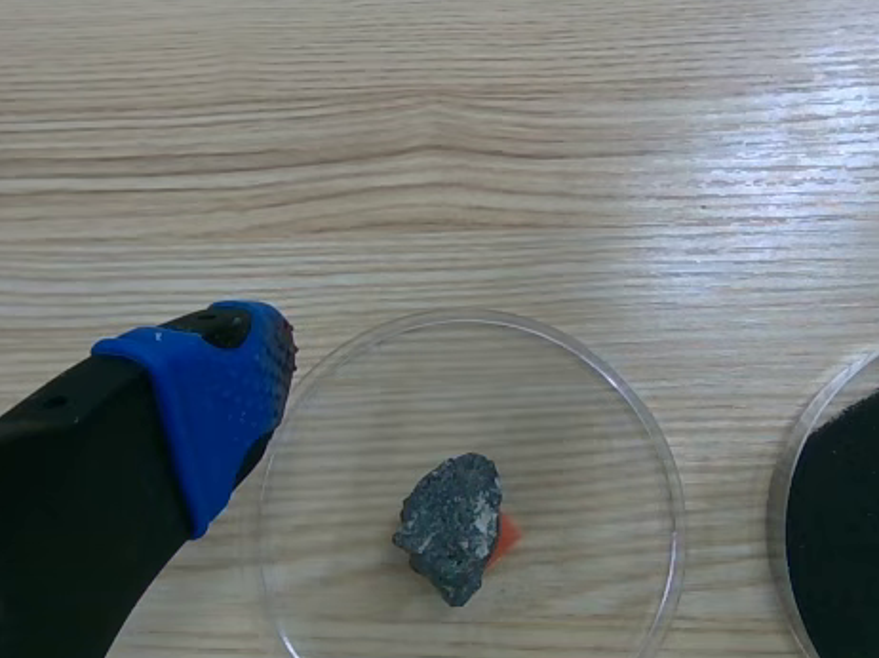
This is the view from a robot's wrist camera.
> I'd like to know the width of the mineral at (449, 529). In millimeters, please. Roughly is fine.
20mm
